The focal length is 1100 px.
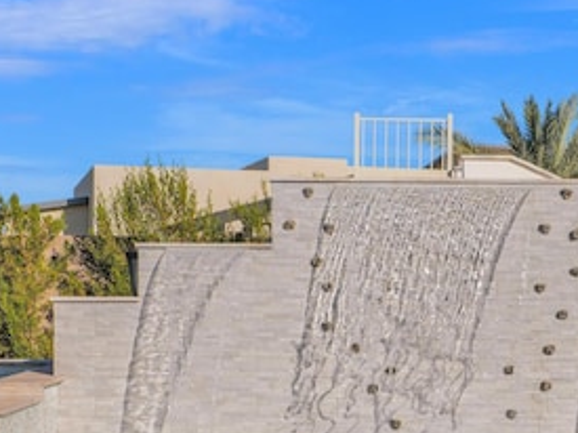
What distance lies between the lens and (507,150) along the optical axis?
27.3 m

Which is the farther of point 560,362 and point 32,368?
point 32,368

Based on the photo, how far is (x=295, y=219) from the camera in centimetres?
1406

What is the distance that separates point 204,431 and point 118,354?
1.47 metres

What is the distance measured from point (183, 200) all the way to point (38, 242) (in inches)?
109

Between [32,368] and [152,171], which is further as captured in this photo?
[152,171]

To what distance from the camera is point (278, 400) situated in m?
13.7

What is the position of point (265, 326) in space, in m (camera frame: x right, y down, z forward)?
(-0.29, 1.39, 13.86)

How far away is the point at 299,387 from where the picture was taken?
44.8 ft

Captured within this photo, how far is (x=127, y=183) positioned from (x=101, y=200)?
5.38 feet

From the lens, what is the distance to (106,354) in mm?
14081

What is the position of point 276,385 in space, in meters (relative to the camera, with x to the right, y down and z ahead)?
(-0.16, 2.11, 13.70)

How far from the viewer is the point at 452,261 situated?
538 inches

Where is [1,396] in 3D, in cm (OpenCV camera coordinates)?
(-323, 204, 1282)

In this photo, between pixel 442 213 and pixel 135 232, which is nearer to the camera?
pixel 442 213

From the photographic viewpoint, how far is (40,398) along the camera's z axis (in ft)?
43.1

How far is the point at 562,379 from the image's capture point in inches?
519

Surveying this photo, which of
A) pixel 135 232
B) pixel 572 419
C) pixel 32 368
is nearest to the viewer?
pixel 572 419

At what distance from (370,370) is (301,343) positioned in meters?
0.93

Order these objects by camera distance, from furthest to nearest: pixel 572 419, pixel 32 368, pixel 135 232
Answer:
pixel 135 232, pixel 32 368, pixel 572 419

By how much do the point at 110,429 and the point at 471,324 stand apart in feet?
15.4

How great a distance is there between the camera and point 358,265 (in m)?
13.8

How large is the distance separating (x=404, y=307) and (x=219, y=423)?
2.71 m
